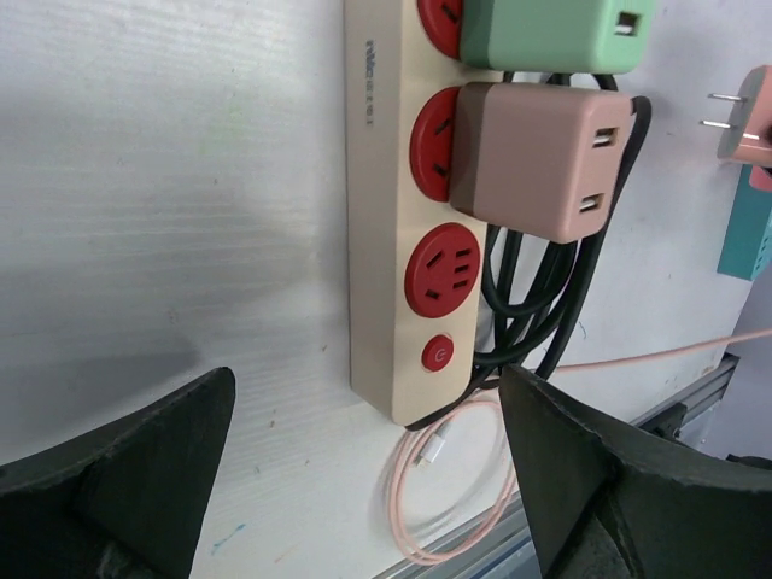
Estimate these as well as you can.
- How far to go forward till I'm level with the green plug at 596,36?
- about 1.5 inches
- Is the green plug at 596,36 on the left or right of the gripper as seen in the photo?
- right
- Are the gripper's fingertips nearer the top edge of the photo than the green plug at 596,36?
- no
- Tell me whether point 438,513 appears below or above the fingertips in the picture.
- below
